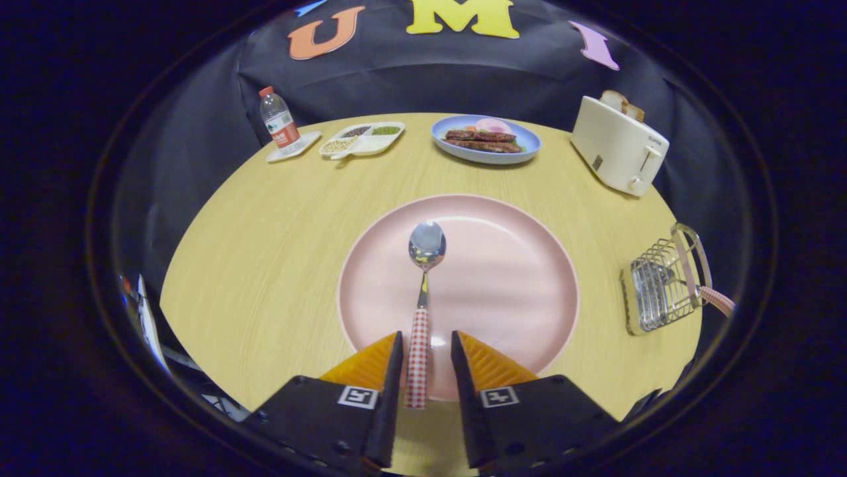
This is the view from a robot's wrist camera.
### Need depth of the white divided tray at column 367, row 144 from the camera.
~340 millimetres.

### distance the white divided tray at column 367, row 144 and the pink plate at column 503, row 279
~343 millimetres.

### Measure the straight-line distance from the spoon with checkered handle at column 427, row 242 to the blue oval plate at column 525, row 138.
~342 millimetres.

